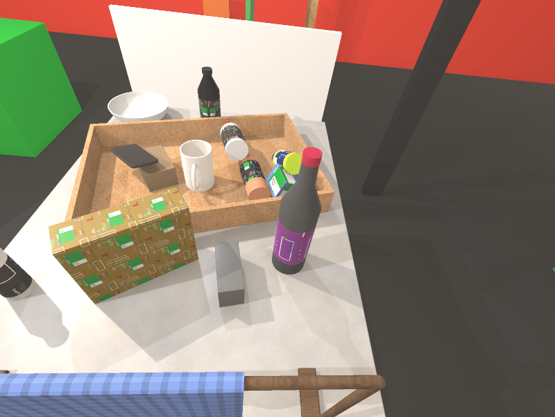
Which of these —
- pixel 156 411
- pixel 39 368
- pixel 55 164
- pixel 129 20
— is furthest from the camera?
pixel 55 164

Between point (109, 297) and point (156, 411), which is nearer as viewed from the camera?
point (156, 411)

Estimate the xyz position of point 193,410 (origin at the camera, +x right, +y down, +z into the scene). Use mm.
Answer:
(-73, 176, 245)

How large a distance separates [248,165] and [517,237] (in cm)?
193.7

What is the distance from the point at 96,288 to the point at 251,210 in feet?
1.126

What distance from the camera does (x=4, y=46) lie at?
5.185 ft

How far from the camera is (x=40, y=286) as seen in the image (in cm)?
55.2

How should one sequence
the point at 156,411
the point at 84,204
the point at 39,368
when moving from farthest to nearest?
1. the point at 84,204
2. the point at 39,368
3. the point at 156,411

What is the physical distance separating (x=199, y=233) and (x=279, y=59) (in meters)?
0.741

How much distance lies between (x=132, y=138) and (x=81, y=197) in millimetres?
292

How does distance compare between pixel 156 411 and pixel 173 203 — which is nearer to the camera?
pixel 156 411

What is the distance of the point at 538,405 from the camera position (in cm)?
115.3

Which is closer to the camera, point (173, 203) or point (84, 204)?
point (173, 203)

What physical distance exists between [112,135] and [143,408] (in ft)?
2.665

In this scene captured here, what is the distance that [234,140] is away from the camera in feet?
2.484

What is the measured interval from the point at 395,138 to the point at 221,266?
1408 mm

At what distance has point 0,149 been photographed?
71.53 inches

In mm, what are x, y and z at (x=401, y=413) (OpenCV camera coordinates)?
(479, 790, 1088)

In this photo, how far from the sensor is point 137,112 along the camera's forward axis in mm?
1006

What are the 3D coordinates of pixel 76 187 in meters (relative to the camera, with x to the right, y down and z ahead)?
(-0.457, -0.048, 0.639)

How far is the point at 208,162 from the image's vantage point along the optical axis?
720 mm

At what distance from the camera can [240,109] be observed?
119.1 cm

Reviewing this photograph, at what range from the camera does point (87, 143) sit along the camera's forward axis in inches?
29.51
